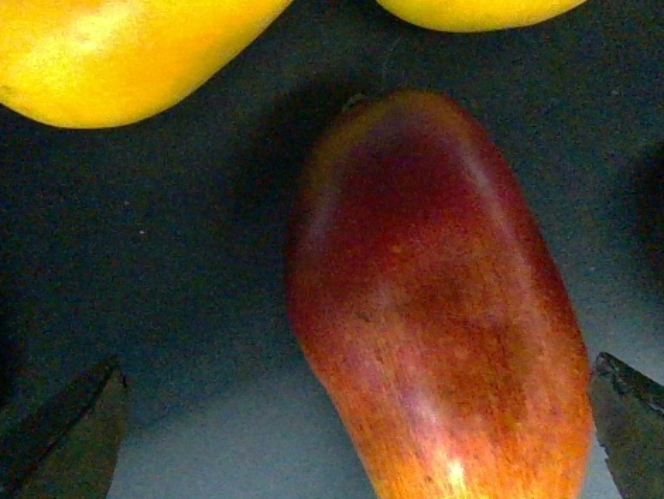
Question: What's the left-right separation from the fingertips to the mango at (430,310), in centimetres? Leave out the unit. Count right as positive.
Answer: 2.0

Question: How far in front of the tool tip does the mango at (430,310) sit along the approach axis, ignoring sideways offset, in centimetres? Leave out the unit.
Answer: 2.0

